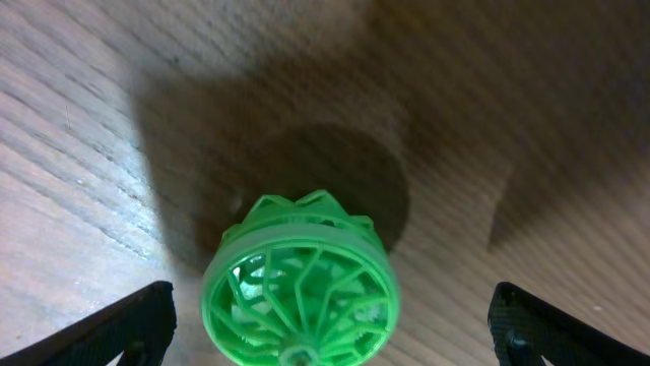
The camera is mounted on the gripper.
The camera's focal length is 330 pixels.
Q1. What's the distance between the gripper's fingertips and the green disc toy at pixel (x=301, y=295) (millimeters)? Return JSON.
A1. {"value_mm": 19}

